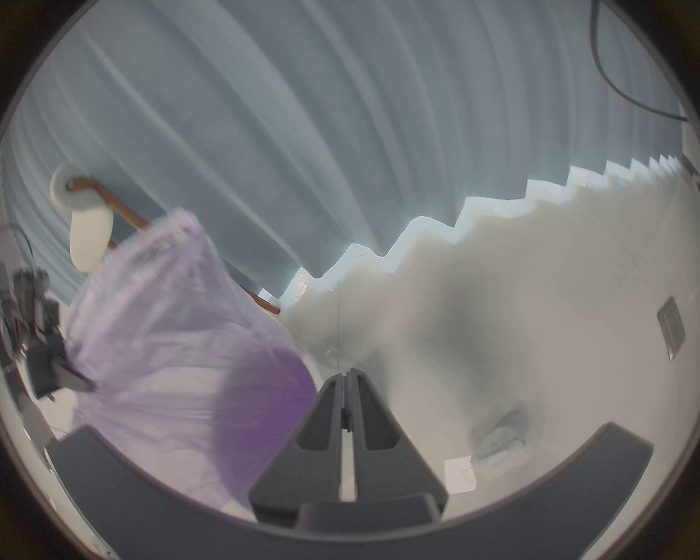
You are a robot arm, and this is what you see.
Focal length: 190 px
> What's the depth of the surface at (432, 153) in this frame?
293 millimeters
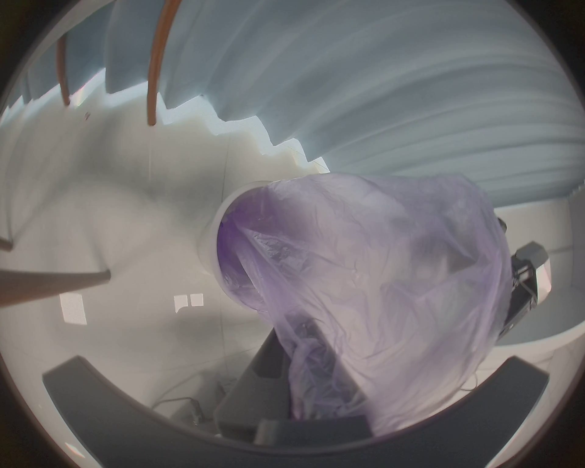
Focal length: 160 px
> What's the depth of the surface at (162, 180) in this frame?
320 millimeters
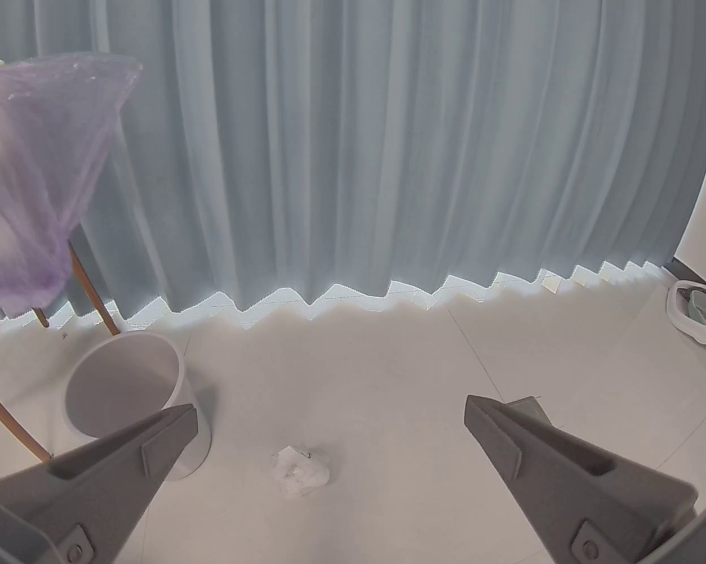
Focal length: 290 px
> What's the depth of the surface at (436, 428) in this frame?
565 millimeters
